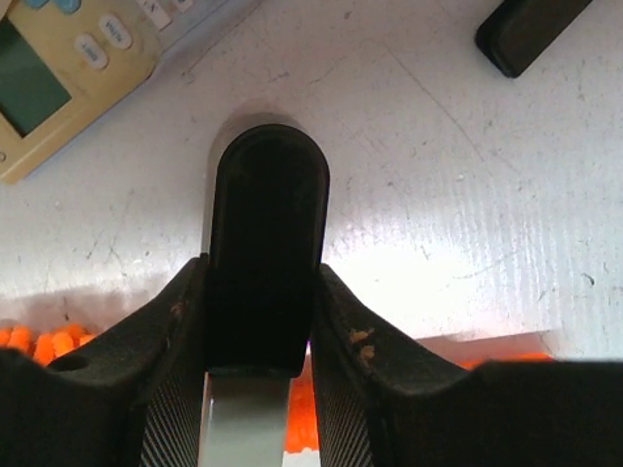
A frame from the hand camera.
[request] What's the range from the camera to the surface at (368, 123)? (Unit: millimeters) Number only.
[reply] 185
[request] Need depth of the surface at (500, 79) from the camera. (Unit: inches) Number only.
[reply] 7.2
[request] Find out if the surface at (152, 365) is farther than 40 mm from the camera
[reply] Yes
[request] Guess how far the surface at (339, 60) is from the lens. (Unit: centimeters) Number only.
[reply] 17.7
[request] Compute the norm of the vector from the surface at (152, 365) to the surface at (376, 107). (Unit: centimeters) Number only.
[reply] 12.8
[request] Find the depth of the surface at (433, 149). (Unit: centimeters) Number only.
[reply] 18.9
